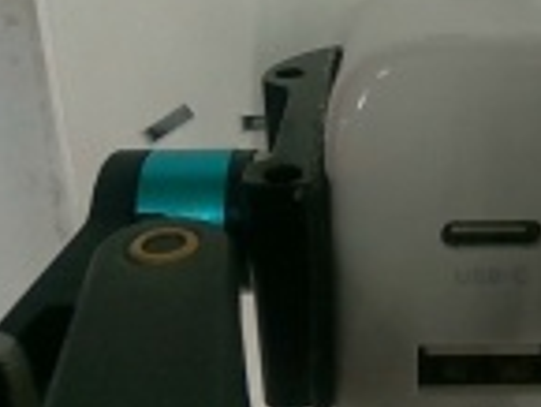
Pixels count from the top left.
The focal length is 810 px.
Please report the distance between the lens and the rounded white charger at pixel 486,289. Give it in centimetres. 8.6 cm
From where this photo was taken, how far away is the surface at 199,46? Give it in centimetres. 11.1 cm
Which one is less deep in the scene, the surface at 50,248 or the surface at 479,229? The surface at 479,229
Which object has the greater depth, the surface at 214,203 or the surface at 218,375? The surface at 214,203
